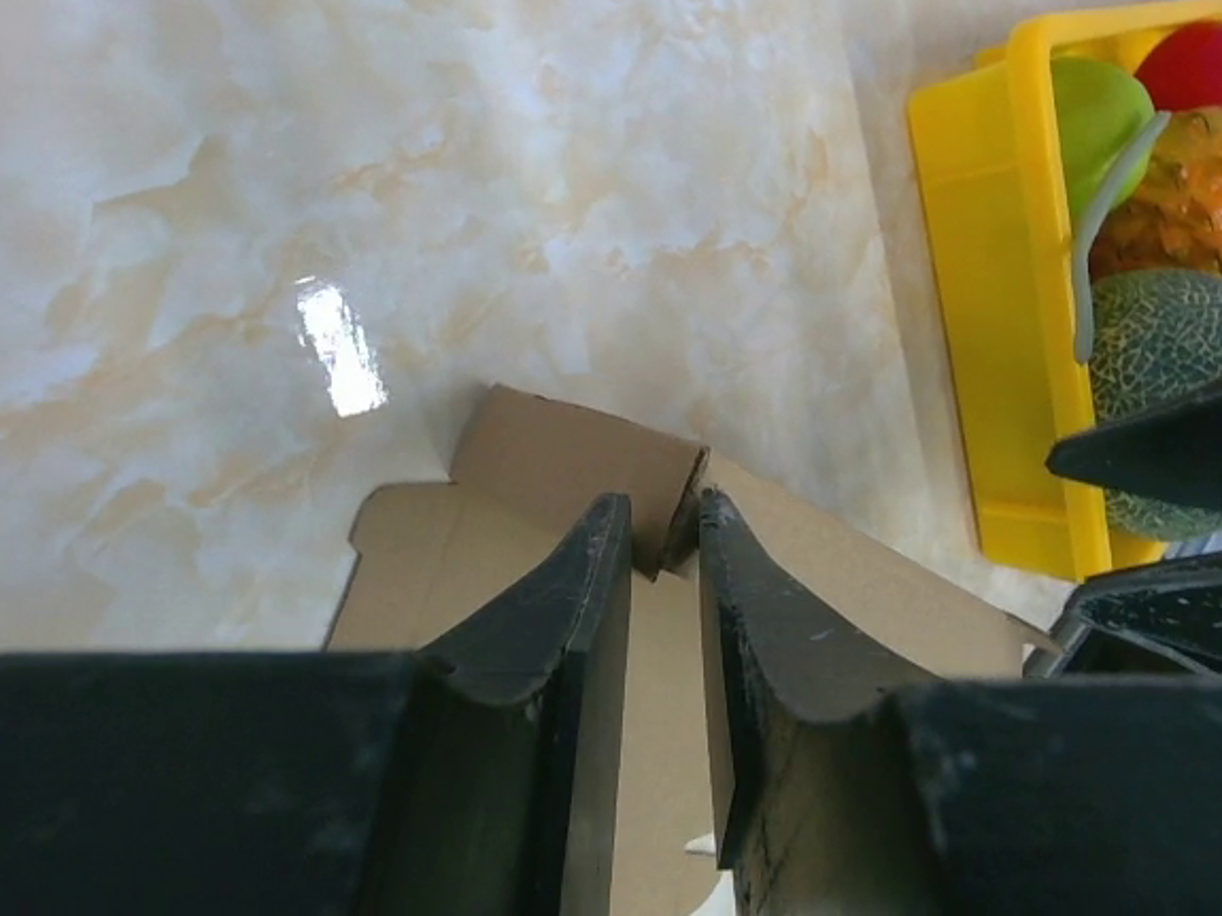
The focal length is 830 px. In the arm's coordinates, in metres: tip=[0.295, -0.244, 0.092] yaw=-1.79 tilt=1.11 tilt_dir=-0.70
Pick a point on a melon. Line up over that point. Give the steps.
Melon: at (1178, 330)
Spot straight below the gripper: (547, 503)
Gap right in the picture: about 0.266 m
Gap up in the picture: about 0.057 m
Picture right, in the arm's axes = (cos(yaw), sin(yaw)) = (cos(-1.79), sin(-1.79)) = (-0.217, -0.976)
Picture up, in the arm's axes = (-sin(yaw), cos(yaw)) = (0.976, -0.217)
Move = gap right * picture right + gap up * picture up = 0.266 * (-0.217, -0.976) + 0.057 * (0.976, -0.217) = (-0.002, -0.272) m
Target = tip + move = (0.295, -0.244) + (-0.002, -0.272) = (0.293, -0.516) m
Length of the move = sqrt((-0.002)^2 + (-0.272)^2) = 0.272 m
Lined up to begin with (within 0.02 m)? 0.272 >= 0.02, so no
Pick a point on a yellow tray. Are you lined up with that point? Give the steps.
Yellow tray: at (982, 128)
Spot straight below the gripper: (547, 503)
Gap right in the picture: about 0.204 m
Gap up in the picture: about 0.134 m
Picture right, in the arm's axes = (cos(yaw), sin(yaw)) = (cos(-1.79), sin(-1.79)) = (-0.217, -0.976)
Picture up, in the arm's axes = (-sin(yaw), cos(yaw)) = (0.976, -0.217)
Move = gap right * picture right + gap up * picture up = 0.204 * (-0.217, -0.976) + 0.134 * (0.976, -0.217) = (0.087, -0.228) m
Target = tip + move = (0.295, -0.244) + (0.087, -0.228) = (0.382, -0.472) m
Length of the move = sqrt(0.087^2 + (-0.228)^2) = 0.244 m
Lined up (within 0.02 m)? 0.244 >= 0.02, so no
